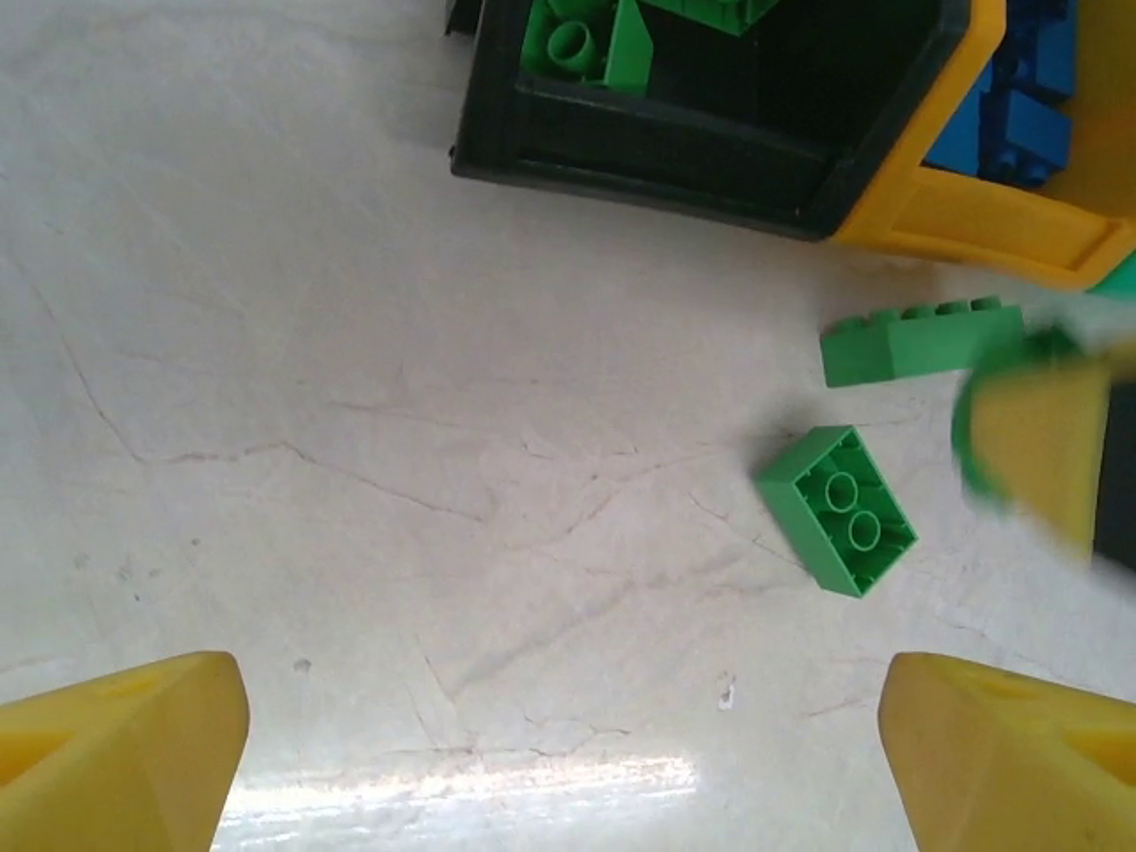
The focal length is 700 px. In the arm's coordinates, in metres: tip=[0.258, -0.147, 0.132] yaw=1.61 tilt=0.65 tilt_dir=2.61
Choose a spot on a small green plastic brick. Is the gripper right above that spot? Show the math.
Small green plastic brick: pixel (829, 501)
Spot straight below the gripper: (407, 584)
Error right in the picture ≈ 0.130 m
Error up in the picture ≈ 0.022 m
Picture right, in the arm's axes = (cos(yaw), sin(yaw)) = (cos(1.61), sin(1.61)) = (-0.039, 0.999)
Picture up, in the arm's axes = (-sin(yaw), cos(yaw)) = (-0.999, -0.039)
Move = error right × picture right + error up × picture up = 0.130 × (-0.039, 0.999) + 0.022 × (-0.999, -0.039) = (-0.027, 0.129) m
Target = tip + move = (0.258, -0.147) + (-0.027, 0.129) = (0.231, -0.018) m
Distance to move = √((-0.027)² + 0.129²) = 0.132 m
Lined up (within 0.02 m)? 0.132 ≥ 0.02, so no
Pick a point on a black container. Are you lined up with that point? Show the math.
Black container: pixel (735, 137)
Spot straight below the gripper: (407, 584)
Error right in the picture ≈ 0.078 m
Error up in the picture ≈ 0.122 m
Picture right, in the arm's axes = (cos(yaw), sin(yaw)) = (cos(1.61), sin(1.61)) = (-0.039, 0.999)
Picture up, in the arm's axes = (-sin(yaw), cos(yaw)) = (-0.999, -0.039)
Move = error right × picture right + error up × picture up = 0.078 × (-0.039, 0.999) + 0.122 × (-0.999, -0.039) = (-0.125, 0.073) m
Target = tip + move = (0.258, -0.147) + (-0.125, 0.073) = (0.133, -0.074) m
Distance to move = √((-0.125)² + 0.073²) = 0.145 m
Lined up (within 0.02 m)? 0.145 ≥ 0.02, so no
